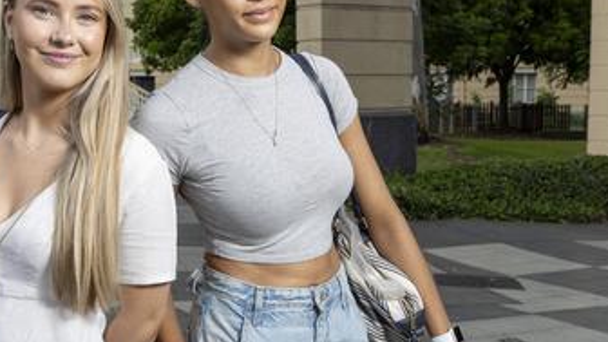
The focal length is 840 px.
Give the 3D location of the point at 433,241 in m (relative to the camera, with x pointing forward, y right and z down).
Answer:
(9.70, 1.46, 0.79)

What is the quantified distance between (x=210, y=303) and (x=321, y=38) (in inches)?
363

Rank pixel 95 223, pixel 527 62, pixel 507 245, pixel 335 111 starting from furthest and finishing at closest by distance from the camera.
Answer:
pixel 527 62 > pixel 507 245 > pixel 335 111 > pixel 95 223

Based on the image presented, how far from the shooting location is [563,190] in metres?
12.2

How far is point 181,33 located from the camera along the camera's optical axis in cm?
2515

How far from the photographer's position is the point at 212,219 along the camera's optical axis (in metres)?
1.87

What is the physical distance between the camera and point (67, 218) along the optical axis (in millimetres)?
1531

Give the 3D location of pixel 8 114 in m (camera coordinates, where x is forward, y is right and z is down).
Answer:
(1.79, -0.64, -0.12)

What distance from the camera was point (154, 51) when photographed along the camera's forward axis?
25.4m

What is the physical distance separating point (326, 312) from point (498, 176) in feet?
34.3

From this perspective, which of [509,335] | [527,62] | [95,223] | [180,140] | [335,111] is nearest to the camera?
[95,223]

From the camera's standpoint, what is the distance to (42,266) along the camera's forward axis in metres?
1.56

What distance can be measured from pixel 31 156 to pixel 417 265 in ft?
3.37

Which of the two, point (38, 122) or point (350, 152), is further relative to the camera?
point (350, 152)

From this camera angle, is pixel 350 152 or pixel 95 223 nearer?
pixel 95 223

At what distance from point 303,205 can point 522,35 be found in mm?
31989

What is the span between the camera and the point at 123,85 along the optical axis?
171 centimetres

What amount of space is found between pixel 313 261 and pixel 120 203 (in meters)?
0.55

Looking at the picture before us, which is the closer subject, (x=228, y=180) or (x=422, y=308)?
(x=228, y=180)

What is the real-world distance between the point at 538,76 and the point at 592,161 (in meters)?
45.5

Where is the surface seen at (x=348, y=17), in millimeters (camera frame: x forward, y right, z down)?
(11062, 586, -2039)

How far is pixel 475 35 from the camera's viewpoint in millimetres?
26524

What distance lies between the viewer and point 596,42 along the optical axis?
1453 cm
